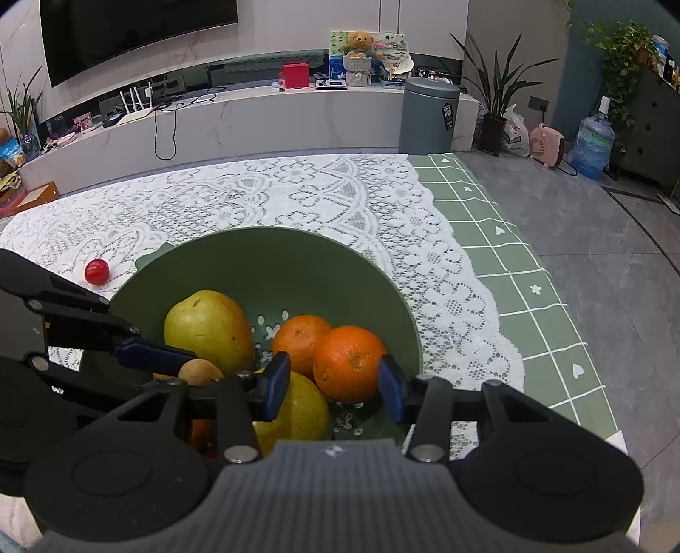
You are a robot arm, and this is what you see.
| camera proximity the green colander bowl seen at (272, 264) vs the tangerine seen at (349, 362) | The tangerine. |
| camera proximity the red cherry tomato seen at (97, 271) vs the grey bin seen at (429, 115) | The red cherry tomato. |
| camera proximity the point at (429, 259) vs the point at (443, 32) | The point at (429, 259). |
